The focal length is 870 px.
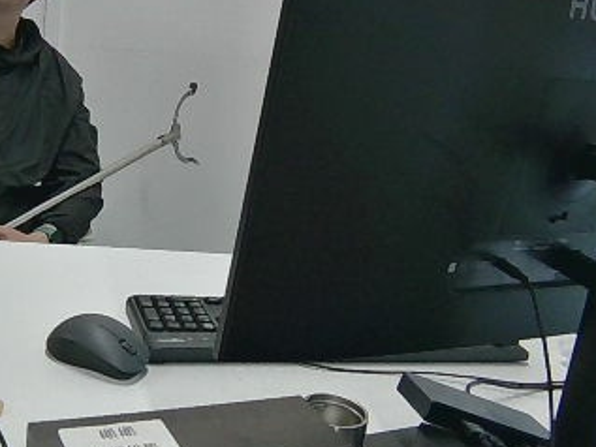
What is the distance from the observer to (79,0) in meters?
2.214

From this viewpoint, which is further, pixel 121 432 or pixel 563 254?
pixel 563 254

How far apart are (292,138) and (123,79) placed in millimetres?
1858

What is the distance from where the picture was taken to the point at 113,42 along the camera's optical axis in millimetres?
2275

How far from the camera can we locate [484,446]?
729mm

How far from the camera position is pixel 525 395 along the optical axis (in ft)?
3.118

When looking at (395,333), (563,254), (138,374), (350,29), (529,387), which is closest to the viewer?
(350,29)

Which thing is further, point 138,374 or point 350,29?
point 138,374

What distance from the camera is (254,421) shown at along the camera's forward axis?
2.181 ft

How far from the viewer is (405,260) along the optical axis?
633 millimetres

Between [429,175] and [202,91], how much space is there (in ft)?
6.049

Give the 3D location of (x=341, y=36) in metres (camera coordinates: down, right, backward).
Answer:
(-0.113, 0.026, -0.537)

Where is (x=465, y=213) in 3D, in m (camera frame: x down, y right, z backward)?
(-0.007, 0.119, -0.643)

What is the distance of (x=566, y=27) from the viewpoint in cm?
62.4

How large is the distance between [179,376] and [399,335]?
0.908ft

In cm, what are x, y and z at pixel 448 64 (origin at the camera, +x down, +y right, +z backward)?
(-10.3, 9.7, -58.4)

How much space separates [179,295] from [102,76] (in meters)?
1.441

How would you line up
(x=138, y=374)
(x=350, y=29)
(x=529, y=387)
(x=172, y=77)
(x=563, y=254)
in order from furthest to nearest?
(x=172, y=77)
(x=529, y=387)
(x=138, y=374)
(x=563, y=254)
(x=350, y=29)

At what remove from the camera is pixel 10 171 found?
5.154 ft

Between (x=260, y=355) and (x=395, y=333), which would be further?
(x=395, y=333)

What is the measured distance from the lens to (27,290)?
979 millimetres

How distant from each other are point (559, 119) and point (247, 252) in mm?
252

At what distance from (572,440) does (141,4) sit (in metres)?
1.863
